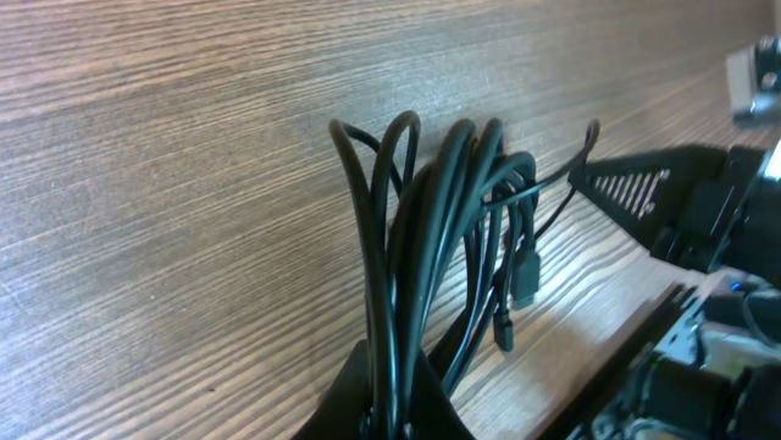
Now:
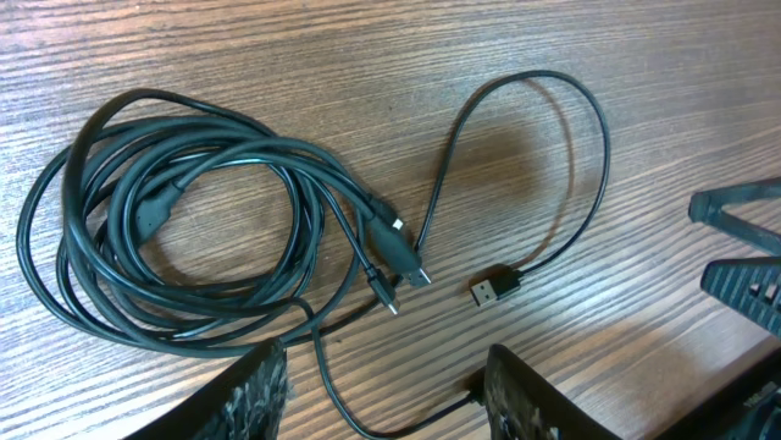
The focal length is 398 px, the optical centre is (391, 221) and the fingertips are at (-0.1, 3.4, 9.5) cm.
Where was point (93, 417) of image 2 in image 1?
out of view
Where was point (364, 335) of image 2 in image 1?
[241, 378]
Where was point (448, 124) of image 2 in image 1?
[295, 159]
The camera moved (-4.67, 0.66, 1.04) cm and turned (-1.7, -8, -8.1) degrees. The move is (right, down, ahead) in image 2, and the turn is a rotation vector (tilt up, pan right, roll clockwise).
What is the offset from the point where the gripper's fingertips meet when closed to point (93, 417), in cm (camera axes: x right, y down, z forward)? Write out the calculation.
Same point in image 1: out of view, so can't triangulate
Estimated depth ≈ 16.6 cm
Right of the camera ≈ -12.6 cm
Down from the camera ≈ 8.3 cm
From the fingertips = (right, down, depth) - fingertips = (-12.6, 8.3, 16.6) - (-0.1, 3.4, 9.5) = (-12.5, 4.9, 7.1) cm
Would closing now pinch that exact spot? no
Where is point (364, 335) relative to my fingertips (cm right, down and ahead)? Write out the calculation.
Same point in image 1: (241, 378)
Lens distortion: small
Corrected for the turn = (241, 378) rotated by (1.7, 8, 8.1) degrees = (284, 340)
Disparity in x = 284 - 364 = -80 px
Pixels from centre = 284 - 391 = -107 px
Depth = (focal length · move right - pixels from centre · move ahead) / disparity = (398 · (-4.67) - (-107) · 1.04) / (-80) = (-1858.66 - (-111.28)) / (-80) = -1747.38 / (-80) = 21.8 cm
Right of the camera = (x - centre x) · depth / focal length = (364 - 391) · 21.8 / 398 = -1.5 cm
Down from the camera = (y - centre y) · depth / focal length = (335 - 221) · 21.8 / 398 = 6.2 cm
From the fingertips = (right, down, depth) - fingertips = (-1.5, 6.2, 21.8) - (-0.1, 3.4, 9.5) = (-1.4, 2.8, 12.3) cm
Would closing now pinch that exact spot? no
